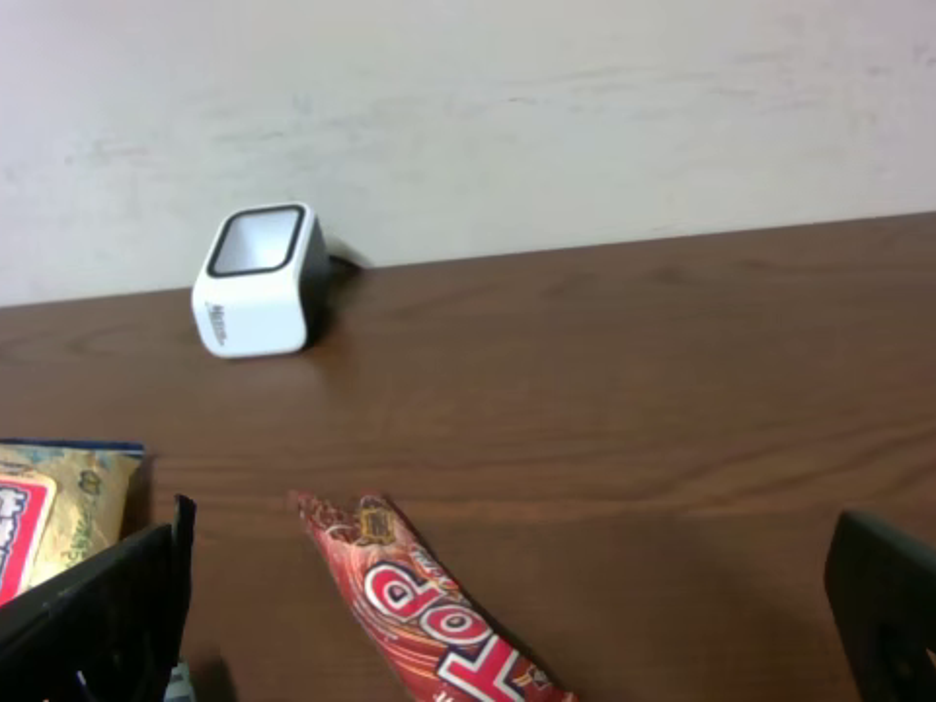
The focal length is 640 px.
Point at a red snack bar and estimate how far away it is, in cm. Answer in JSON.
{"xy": [433, 605], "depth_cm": 25.9}
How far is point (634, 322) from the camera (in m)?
0.462
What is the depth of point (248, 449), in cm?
39.9
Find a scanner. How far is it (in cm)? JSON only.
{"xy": [258, 279], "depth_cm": 47.1}
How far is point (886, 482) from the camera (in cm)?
30.3
